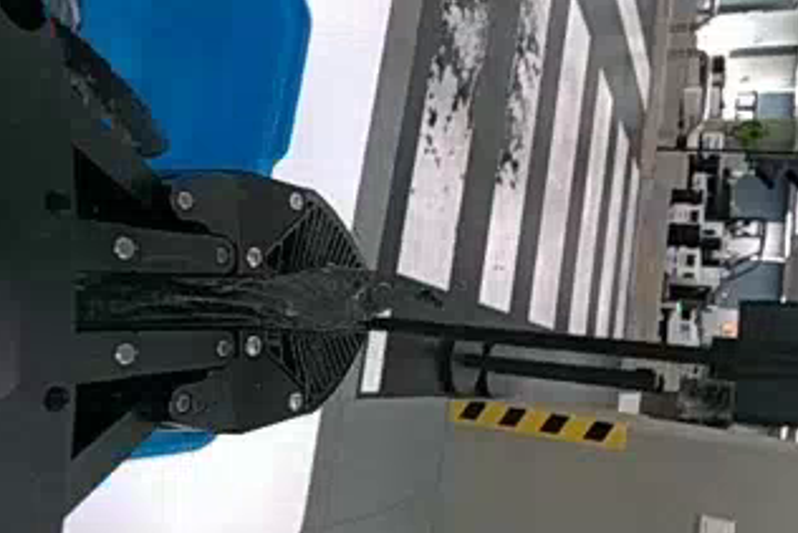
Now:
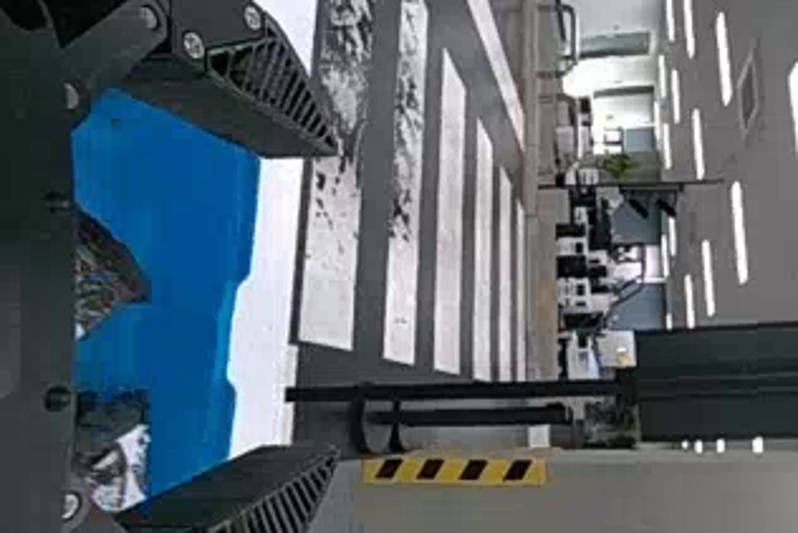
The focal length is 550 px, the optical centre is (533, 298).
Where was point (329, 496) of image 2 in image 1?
[414, 427]
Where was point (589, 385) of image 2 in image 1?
[686, 352]
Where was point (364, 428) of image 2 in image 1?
[452, 367]
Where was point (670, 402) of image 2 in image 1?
[773, 382]
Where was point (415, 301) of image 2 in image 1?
[516, 250]
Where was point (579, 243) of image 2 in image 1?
[695, 211]
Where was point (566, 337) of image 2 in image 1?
[670, 307]
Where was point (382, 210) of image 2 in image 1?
[491, 153]
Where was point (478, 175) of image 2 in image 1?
[595, 128]
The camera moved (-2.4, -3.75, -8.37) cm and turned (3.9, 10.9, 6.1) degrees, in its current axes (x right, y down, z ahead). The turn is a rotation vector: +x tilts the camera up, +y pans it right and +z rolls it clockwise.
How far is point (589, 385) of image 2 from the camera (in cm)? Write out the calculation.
In image 1: (686, 352)
Lens distortion: small
Without the rotation = (686, 352) rotated by (-3.9, -10.9, -6.1) degrees = (585, 377)
Disparity in y = 377 - 385 = -8 px, too small to triangulate
Depth by eye ≈ 158.0 cm
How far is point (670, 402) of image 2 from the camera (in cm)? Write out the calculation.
In image 1: (773, 382)
Lens distortion: small
Without the rotation = (773, 382) rotated by (-3.9, -10.9, -6.1) degrees = (668, 395)
Disparity in y = 395 - 402 = -7 px, too small to triangulate
Depth by eye ≈ 160.1 cm
